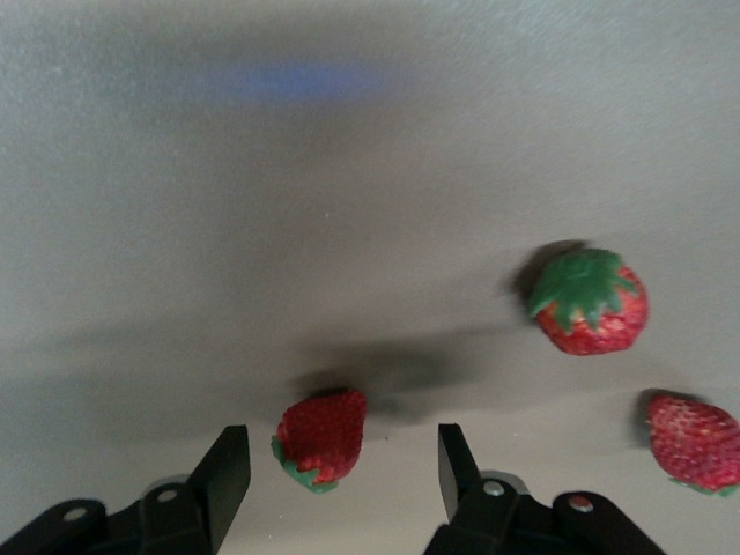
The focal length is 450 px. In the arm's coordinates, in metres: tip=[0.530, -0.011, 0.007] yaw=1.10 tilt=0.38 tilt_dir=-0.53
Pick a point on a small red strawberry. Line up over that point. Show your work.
Small red strawberry: at (695, 436)
Going straight down, the gripper lands at: (343, 442)
Gap right in the picture ≈ 0.128 m
Gap up in the picture ≈ 0.002 m
Picture right, in the arm's axes = (cos(yaw), sin(yaw)) = (cos(1.10), sin(1.10)) = (0.454, 0.891)
Picture up, in the arm's axes = (-sin(yaw), cos(yaw)) = (-0.891, 0.454)
Move = gap right × picture right + gap up × picture up = 0.128 × (0.454, 0.891) + 0.002 × (-0.891, 0.454) = (0.056, 0.115) m
Goal = tip + move = (0.530, -0.011) + (0.056, 0.115) = (0.586, 0.104) m
Distance to move = √(0.056² + 0.115²) = 0.128 m
Lined up before moving (within 0.02 m)? 0.128 ≥ 0.02, so no
